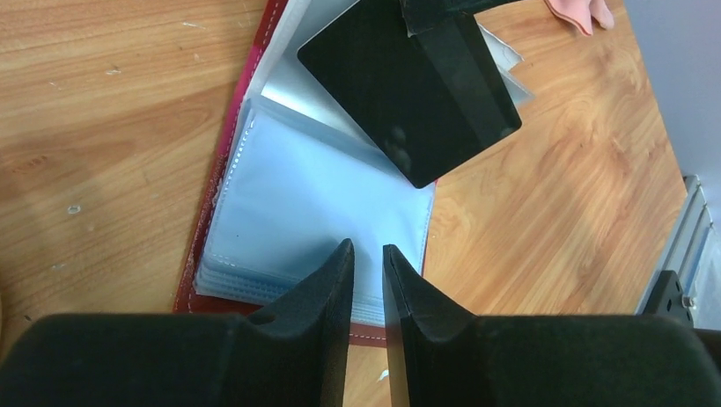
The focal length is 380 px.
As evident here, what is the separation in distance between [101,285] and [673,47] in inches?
23.47

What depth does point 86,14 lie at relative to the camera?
12.1cm

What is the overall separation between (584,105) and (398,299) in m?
0.314

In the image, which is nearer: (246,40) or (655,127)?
(246,40)

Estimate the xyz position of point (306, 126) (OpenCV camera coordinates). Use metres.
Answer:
(-0.021, -0.030, 0.149)

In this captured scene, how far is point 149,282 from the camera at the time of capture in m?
0.119

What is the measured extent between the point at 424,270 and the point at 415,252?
0.054 feet

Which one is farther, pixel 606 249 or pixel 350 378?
pixel 606 249

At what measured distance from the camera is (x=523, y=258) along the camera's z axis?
0.236 m

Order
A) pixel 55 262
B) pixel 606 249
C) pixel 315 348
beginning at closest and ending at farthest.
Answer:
pixel 315 348 → pixel 55 262 → pixel 606 249

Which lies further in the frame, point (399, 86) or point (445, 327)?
point (399, 86)

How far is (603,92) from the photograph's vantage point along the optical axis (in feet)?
1.152

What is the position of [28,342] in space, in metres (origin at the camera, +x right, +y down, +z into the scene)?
(-0.029, 0.012, 0.034)

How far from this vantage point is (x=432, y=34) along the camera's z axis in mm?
126

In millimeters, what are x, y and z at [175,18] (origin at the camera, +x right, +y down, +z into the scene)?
(-66, -66, 136)

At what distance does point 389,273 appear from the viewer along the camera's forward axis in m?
0.113

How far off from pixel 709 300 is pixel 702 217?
4.37 inches

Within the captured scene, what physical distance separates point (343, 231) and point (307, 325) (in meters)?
0.083

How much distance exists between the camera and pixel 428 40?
12.7cm

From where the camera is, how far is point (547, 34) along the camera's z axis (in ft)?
0.986

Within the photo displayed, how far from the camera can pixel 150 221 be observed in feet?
0.401

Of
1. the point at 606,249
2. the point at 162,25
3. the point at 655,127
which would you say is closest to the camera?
the point at 162,25

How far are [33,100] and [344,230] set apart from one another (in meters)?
0.105
